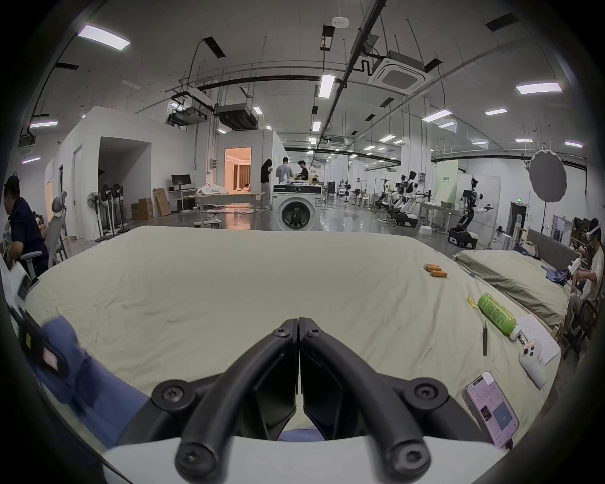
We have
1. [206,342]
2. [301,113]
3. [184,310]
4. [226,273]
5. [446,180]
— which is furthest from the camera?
[301,113]

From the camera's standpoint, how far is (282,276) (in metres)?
0.54

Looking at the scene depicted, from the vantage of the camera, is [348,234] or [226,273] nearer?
[226,273]

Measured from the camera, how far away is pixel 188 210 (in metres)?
5.24

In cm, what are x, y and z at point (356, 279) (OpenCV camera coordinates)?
(16.7, 11.4, 53.2)

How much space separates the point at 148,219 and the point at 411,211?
8.00 meters

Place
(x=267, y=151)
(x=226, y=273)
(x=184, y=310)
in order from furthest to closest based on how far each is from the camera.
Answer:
(x=267, y=151) → (x=226, y=273) → (x=184, y=310)

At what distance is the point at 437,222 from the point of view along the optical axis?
4.83 m

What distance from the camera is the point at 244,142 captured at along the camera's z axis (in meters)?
6.15

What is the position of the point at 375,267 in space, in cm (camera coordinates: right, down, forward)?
(26.3, 9.2, 61.1)

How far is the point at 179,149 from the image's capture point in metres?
4.85

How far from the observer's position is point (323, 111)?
7238mm

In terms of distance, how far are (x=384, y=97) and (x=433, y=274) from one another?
8.65m

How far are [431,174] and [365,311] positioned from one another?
7818 mm

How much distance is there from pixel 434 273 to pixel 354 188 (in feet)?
24.74

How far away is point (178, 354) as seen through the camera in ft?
0.75

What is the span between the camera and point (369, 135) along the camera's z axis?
286.10 inches

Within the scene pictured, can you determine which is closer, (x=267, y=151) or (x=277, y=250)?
(x=277, y=250)

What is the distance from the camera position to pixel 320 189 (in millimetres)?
2089

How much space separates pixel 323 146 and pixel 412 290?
8.50 meters

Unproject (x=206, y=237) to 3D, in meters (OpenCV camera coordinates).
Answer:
(-0.516, -0.029, 0.870)

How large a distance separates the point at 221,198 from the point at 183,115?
510.7cm

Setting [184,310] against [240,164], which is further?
[240,164]
